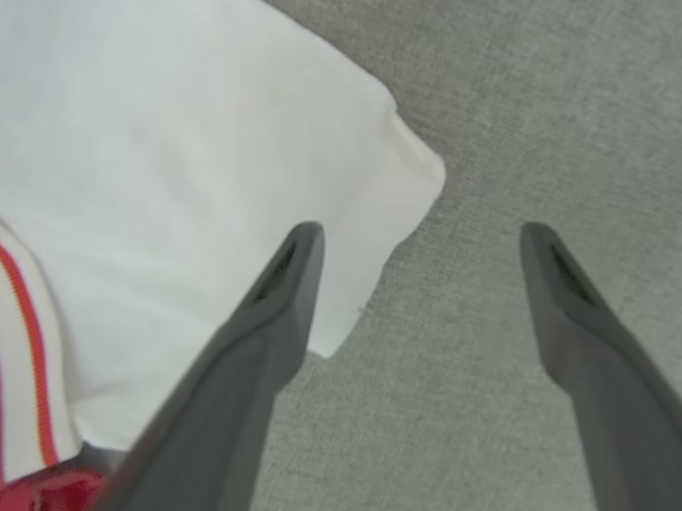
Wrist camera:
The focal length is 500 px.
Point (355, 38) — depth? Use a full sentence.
Point (355, 38) appears at a camera distance of 12.9 cm.
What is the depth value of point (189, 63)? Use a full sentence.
The camera is separated from point (189, 63) by 12.9 cm.
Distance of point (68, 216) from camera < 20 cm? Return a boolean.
True
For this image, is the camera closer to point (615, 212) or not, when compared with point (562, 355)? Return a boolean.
False
